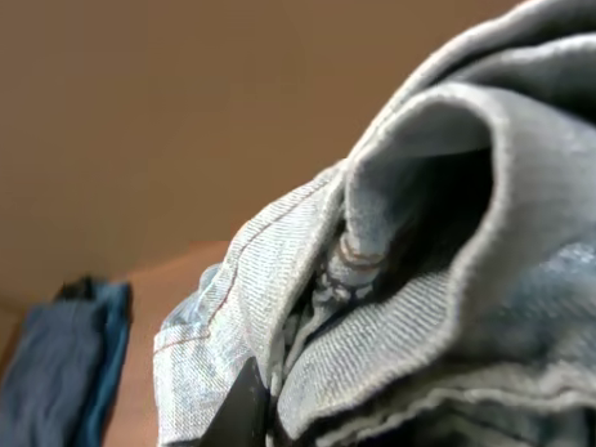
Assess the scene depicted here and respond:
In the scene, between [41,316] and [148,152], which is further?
[41,316]

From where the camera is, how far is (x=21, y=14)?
13.01 inches

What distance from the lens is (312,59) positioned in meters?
0.35

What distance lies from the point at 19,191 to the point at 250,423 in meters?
0.59

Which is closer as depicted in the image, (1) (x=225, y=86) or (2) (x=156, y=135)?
(1) (x=225, y=86)

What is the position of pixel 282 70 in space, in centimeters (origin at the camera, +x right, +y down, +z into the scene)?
(-1.3, -13.2, 35.9)

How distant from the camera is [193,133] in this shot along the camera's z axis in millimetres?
432

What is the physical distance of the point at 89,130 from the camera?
0.44 meters

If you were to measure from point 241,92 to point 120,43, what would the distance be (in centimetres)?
10.6

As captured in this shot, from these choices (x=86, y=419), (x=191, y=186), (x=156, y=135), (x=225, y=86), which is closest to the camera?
(x=225, y=86)

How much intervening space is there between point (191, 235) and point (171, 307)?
108mm

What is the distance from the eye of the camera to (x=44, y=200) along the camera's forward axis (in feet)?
1.81

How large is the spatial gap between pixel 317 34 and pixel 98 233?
454mm

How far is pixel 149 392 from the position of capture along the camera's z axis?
1.773 ft

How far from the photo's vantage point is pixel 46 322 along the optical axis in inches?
27.31

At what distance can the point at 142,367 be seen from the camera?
0.58 m

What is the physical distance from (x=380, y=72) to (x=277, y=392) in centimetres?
33.0

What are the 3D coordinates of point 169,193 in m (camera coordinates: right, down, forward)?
(-0.160, -0.037, 0.523)

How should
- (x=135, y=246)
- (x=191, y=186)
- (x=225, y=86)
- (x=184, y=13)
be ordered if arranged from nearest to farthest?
1. (x=184, y=13)
2. (x=225, y=86)
3. (x=191, y=186)
4. (x=135, y=246)

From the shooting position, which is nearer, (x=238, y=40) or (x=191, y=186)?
(x=238, y=40)

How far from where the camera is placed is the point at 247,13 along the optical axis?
31.9 centimetres

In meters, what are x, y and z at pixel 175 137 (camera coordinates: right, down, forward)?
(-0.127, -0.090, 0.437)
